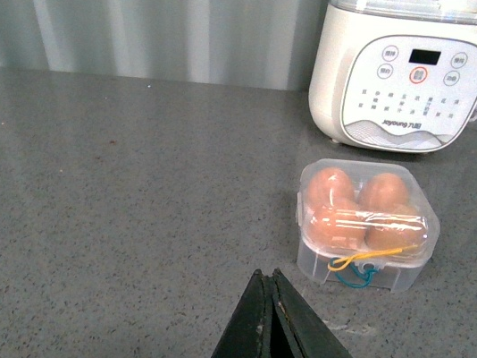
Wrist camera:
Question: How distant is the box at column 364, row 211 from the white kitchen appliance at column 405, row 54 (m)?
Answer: Roughly 0.236 metres

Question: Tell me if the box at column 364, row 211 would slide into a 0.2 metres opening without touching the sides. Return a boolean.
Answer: True

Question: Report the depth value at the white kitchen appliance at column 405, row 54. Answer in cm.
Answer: Roughly 39.3 centimetres

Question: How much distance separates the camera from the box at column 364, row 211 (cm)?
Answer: Roughly 26.5 centimetres

